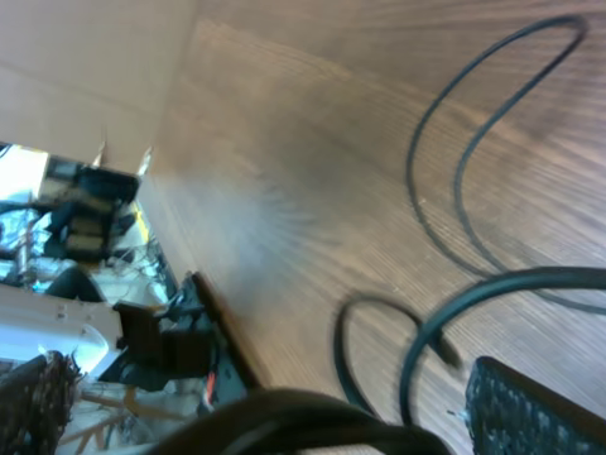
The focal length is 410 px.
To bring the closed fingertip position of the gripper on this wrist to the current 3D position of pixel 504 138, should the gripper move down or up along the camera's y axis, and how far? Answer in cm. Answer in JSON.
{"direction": "up", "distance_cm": 10.1}

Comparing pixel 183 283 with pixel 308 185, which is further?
pixel 183 283

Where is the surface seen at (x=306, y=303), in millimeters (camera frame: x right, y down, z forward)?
(3, 84, 452)

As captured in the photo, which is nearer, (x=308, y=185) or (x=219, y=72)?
(x=308, y=185)

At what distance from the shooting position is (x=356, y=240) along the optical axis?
411 millimetres

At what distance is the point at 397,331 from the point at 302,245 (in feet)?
0.509

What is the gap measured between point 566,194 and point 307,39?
0.375m

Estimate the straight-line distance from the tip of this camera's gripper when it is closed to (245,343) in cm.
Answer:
45.0

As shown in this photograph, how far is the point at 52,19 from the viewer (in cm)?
72.2

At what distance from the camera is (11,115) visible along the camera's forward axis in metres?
0.758

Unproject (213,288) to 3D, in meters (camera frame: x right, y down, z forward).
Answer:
(-0.133, 0.092, 0.606)

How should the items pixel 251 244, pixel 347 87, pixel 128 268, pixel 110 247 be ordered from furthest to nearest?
pixel 110 247 > pixel 128 268 > pixel 251 244 > pixel 347 87

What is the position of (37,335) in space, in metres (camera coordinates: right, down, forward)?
(-0.250, 0.102, 0.368)

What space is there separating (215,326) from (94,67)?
59.7 cm

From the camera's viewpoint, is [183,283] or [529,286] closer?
[529,286]

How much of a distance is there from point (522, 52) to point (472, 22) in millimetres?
59

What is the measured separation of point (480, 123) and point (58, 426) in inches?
13.36

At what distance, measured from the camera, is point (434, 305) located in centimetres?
33.8

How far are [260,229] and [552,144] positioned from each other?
13.54 inches

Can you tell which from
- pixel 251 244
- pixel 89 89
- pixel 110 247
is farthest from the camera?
pixel 110 247

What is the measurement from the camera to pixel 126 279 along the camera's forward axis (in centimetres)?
305.4

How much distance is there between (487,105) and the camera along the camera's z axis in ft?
1.086

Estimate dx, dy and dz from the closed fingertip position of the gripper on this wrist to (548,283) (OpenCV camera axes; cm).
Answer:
(16.7, 0.3, 18.4)

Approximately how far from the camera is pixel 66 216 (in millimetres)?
3336

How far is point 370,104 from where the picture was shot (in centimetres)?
42.8

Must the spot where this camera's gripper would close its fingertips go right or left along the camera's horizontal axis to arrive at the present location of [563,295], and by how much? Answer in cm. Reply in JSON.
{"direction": "right", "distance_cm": 17.2}

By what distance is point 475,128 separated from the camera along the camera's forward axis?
33.6 cm
